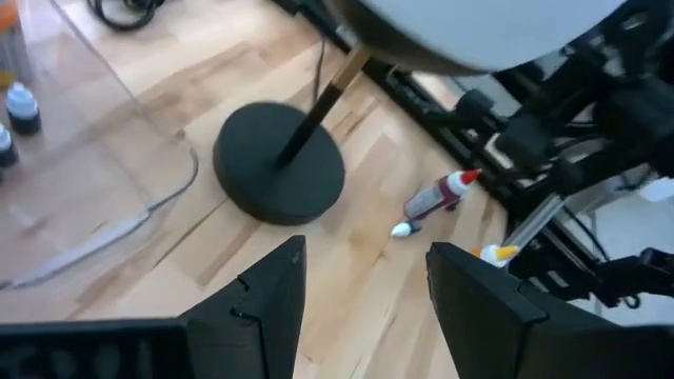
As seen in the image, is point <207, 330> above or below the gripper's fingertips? below
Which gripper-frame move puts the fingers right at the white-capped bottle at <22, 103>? 0.253 m to the left, 0.031 m up, 0.168 m forward
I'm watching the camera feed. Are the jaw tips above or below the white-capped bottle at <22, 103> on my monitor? below
